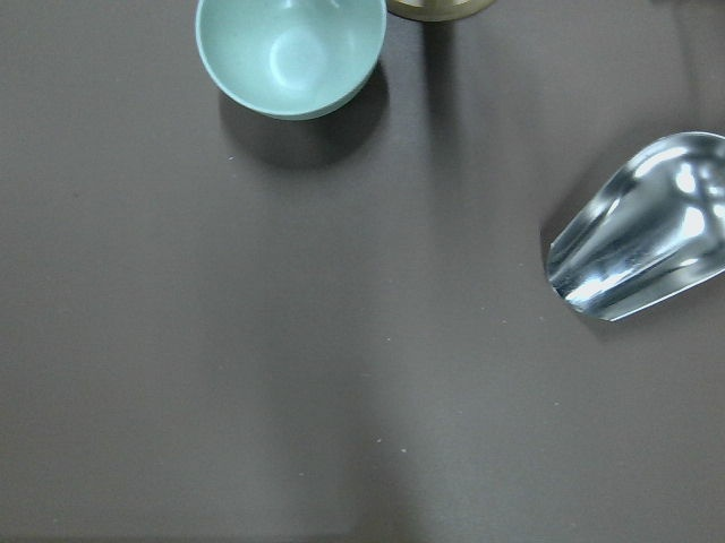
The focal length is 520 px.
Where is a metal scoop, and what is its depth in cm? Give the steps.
Location: (646, 240)
Edges: (619, 170), (676, 294)
Apparent span = sqrt((676 - 619)^2 + (294 - 170)^2) = 136 px
Actual span: about 9.4 cm
Depth = focal length * actual span / apparent span = 520 * 9.4 / 136 = 35.9 cm
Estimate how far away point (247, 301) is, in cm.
41.2
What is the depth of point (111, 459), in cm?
41.3
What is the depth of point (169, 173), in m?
0.424
